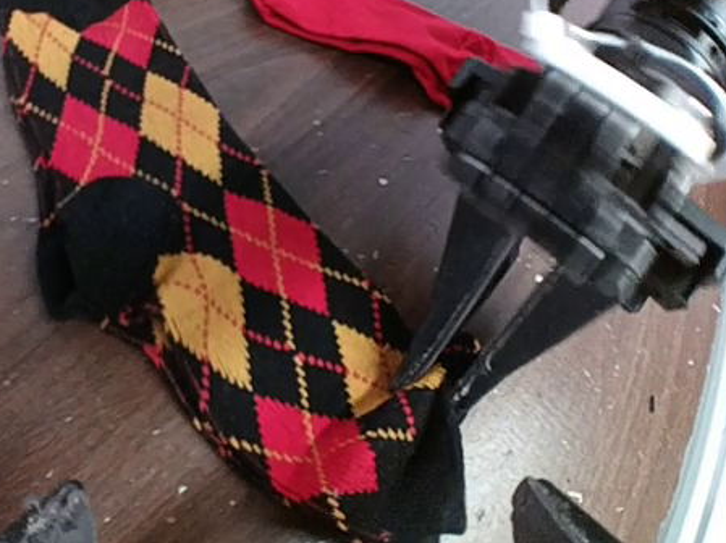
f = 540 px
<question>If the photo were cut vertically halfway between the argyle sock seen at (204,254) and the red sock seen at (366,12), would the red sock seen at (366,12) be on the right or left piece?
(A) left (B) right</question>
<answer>(B)</answer>
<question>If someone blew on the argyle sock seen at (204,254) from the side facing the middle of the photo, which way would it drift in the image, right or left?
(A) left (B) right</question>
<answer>(A)</answer>
